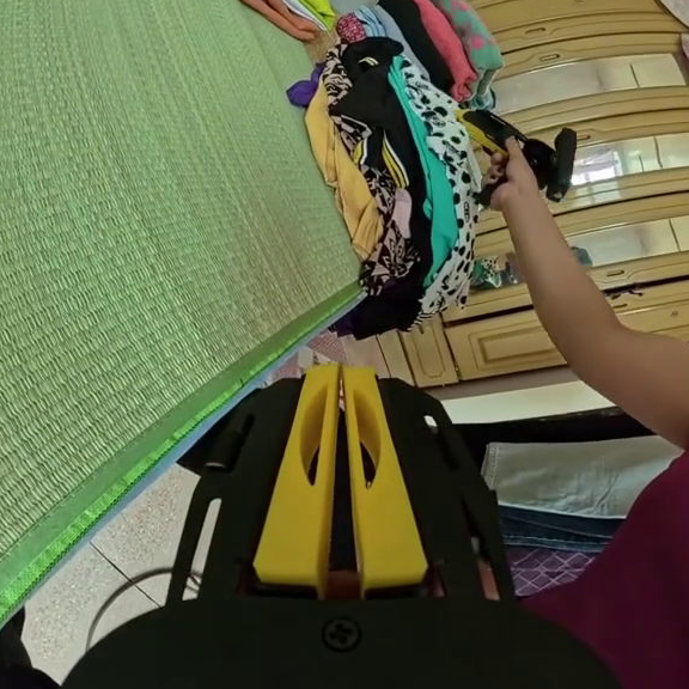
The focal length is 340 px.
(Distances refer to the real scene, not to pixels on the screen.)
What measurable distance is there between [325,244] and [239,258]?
0.15 meters

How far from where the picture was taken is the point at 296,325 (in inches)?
12.77

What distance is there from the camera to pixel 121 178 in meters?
0.20

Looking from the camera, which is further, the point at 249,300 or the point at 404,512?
the point at 249,300

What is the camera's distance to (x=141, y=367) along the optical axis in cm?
19.0

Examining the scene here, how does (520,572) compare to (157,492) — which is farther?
(157,492)

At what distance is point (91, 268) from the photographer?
173 mm

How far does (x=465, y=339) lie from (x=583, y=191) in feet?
2.66

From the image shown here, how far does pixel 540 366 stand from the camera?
1.41 meters

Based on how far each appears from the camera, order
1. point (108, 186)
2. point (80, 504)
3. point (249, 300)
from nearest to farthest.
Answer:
point (80, 504), point (108, 186), point (249, 300)

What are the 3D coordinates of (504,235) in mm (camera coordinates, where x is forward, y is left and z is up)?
(1227, -631, 448)

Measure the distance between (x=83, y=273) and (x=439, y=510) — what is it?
0.22 m

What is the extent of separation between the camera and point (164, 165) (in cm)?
23.2

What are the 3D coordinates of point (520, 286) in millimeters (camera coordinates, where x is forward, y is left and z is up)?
(1275, -724, 253)

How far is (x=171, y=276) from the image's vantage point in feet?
0.73

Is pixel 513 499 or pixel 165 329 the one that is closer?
pixel 165 329

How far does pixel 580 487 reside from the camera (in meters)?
0.57

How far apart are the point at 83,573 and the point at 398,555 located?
73.9 centimetres

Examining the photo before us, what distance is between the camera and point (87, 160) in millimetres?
176

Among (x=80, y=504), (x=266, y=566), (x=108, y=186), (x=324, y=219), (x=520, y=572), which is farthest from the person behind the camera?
(x=520, y=572)

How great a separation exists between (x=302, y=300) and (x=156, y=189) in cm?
17.4

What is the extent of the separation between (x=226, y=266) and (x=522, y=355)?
146.9 centimetres

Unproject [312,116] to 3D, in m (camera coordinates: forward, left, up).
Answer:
(0.438, 0.045, 0.339)
